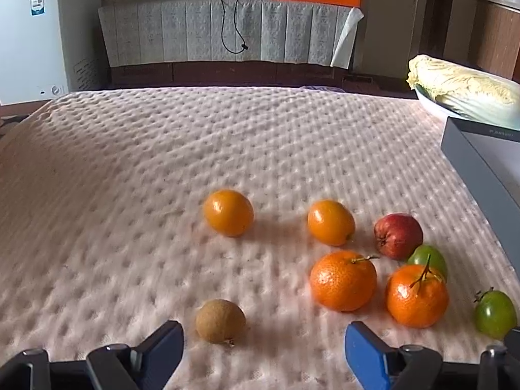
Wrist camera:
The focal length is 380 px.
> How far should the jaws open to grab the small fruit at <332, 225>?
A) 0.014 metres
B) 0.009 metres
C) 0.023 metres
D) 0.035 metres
D
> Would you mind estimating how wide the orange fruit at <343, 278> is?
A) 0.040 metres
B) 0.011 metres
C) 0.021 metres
A
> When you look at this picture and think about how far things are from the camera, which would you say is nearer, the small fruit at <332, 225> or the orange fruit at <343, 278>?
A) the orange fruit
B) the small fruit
A
